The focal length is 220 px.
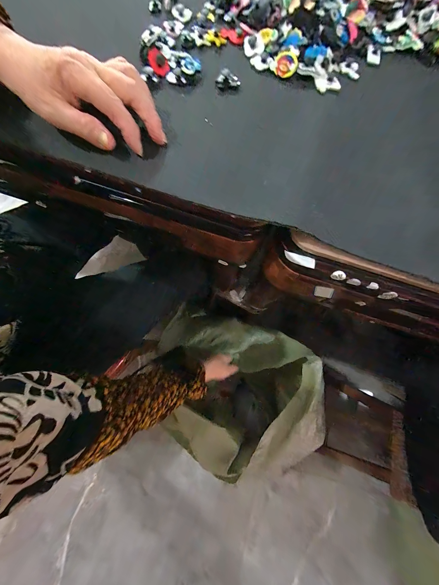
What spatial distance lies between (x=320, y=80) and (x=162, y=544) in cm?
126.2

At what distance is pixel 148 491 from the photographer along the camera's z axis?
769mm

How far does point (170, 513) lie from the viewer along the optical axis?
0.794 metres

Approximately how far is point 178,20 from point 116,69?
186 millimetres

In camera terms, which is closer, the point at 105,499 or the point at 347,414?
the point at 347,414

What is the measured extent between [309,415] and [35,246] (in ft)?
2.230

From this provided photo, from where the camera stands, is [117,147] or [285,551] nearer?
[117,147]

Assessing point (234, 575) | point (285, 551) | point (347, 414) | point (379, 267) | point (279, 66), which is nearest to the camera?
point (379, 267)

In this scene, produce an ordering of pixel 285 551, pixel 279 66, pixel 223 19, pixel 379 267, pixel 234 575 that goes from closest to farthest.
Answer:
pixel 379 267, pixel 279 66, pixel 223 19, pixel 234 575, pixel 285 551

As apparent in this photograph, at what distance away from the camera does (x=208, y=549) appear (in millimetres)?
767

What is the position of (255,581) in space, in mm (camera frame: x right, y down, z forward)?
(135, 1080, 807)

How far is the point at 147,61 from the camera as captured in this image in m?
0.253

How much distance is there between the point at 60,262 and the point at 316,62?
551 mm

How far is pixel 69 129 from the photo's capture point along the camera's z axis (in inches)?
8.20

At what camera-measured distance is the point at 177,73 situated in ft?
0.842

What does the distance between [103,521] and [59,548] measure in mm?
187

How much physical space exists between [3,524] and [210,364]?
940mm

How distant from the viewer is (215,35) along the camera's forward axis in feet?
0.938

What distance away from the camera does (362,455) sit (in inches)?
18.55

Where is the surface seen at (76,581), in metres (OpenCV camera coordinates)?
(-0.523, 1.058, 0.789)

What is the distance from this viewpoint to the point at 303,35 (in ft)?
0.906

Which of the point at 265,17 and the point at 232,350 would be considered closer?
the point at 265,17

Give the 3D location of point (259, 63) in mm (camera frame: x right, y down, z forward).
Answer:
(51, -290, 273)
